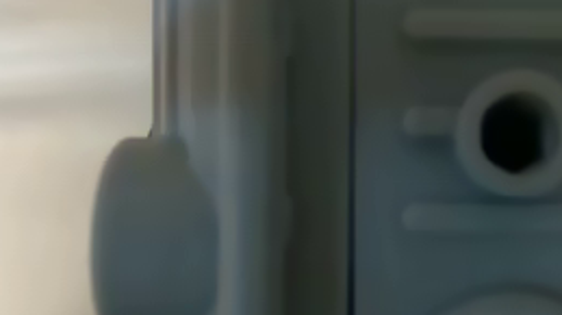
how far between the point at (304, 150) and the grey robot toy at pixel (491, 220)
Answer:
16 millimeters
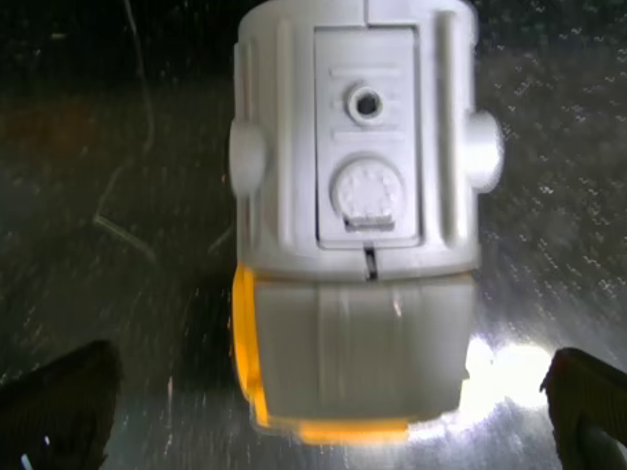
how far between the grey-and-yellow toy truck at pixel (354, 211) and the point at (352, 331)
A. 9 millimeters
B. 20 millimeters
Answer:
B. 20 millimeters
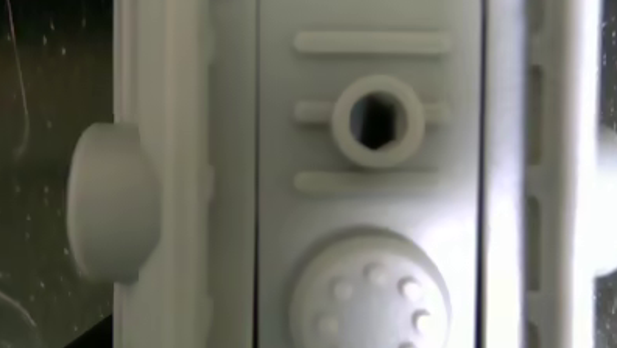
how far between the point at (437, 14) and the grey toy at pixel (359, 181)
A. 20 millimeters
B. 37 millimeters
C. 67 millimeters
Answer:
A. 20 millimeters
